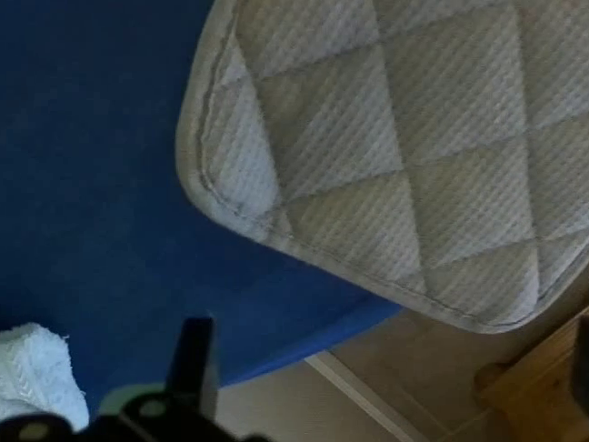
Q: Does the surface at x=504, y=399 appear deeper in the image than the surface at x=154, y=165?
A: Yes
Q: Depth to the surface at x=72, y=217, please. Report lengths in cm.
A: 41.1 cm
Q: Tell me the distance between the camera and the surface at x=123, y=376. Report lengths in cm.
A: 46.5 cm
